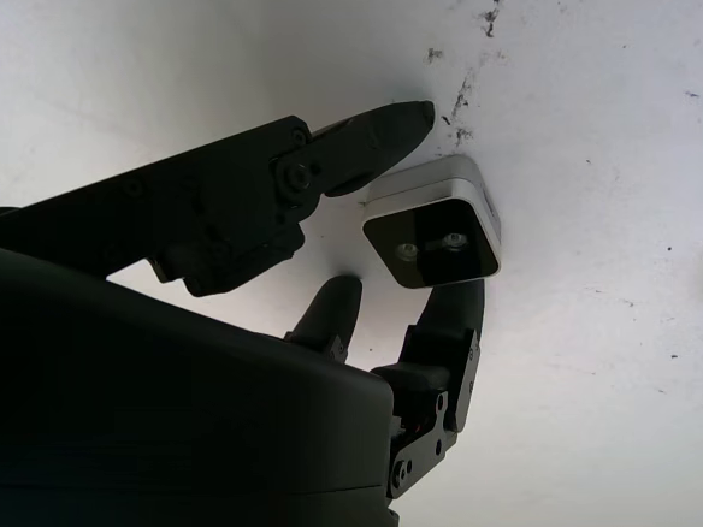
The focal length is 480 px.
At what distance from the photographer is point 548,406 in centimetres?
28.6

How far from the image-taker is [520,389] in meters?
0.278

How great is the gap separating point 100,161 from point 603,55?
198mm

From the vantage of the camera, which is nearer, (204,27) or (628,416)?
(204,27)

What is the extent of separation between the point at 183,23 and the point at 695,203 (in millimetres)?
181

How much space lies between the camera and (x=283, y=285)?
25.1 centimetres

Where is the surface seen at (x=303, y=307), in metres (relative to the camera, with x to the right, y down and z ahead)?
(-0.026, 0.024, 0.263)

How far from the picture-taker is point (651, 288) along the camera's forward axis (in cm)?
19.3

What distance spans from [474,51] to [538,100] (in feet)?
0.083

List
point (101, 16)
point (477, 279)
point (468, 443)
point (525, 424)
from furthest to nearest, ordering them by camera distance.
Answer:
1. point (468, 443)
2. point (525, 424)
3. point (477, 279)
4. point (101, 16)

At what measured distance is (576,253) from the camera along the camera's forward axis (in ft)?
0.616

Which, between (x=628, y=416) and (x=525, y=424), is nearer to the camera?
(x=628, y=416)

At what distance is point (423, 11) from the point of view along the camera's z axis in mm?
132

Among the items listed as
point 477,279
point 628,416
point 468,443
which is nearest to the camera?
point 477,279

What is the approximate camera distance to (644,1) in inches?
4.67

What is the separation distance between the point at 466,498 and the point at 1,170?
455 mm

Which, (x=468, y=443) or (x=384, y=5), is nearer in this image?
(x=384, y=5)

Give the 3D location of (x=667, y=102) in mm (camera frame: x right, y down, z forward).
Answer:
(93, -47, 136)

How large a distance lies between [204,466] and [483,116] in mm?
133

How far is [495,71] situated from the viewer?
14.1cm

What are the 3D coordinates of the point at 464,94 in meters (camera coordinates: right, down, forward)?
(0.035, -0.053, 0.148)

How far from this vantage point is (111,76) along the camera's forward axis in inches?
6.82

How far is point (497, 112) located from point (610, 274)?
0.298ft
